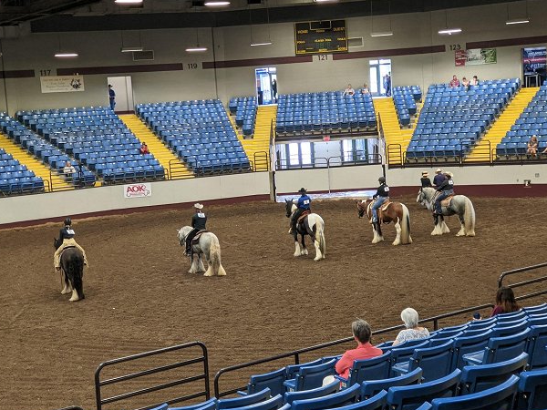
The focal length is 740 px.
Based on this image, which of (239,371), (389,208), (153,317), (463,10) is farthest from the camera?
(463,10)

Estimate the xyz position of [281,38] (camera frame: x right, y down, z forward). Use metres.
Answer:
(0.42, -9.01, 40.09)

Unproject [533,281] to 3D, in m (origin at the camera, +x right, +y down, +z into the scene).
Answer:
(4.23, 1.24, 12.07)

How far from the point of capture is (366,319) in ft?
43.6

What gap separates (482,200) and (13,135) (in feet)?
68.5

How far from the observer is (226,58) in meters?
40.3

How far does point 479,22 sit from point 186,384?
32.1 metres

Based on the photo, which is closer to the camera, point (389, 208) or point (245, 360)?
point (245, 360)

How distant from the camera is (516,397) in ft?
16.6

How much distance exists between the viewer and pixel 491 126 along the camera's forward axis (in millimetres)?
34481

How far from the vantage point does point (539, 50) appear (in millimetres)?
37413

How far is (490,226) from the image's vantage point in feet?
74.1

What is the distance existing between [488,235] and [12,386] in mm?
14325

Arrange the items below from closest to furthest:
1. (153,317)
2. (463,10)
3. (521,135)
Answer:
(153,317), (521,135), (463,10)

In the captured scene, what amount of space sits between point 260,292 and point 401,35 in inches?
1062

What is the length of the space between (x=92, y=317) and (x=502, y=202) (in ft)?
59.5

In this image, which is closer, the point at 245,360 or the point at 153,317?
the point at 245,360

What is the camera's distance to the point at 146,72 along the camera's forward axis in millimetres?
38990

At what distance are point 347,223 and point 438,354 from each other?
17.3m

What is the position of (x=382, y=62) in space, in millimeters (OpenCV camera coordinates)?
(5928, -7766, 40388)

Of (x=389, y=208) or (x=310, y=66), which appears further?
(x=310, y=66)

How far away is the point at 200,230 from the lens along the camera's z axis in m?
18.0

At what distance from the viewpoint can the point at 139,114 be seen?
126 feet
